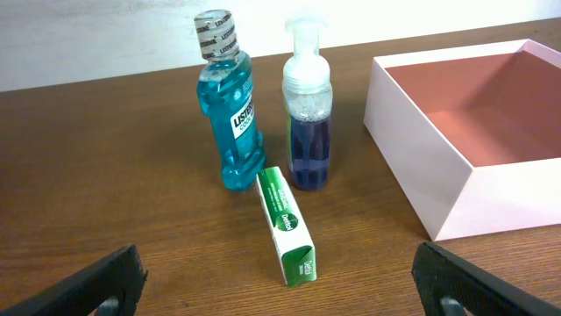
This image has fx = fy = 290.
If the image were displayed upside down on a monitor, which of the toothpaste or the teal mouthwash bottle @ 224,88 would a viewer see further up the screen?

The toothpaste.

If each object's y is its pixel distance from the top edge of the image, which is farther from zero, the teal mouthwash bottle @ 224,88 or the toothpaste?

The toothpaste.

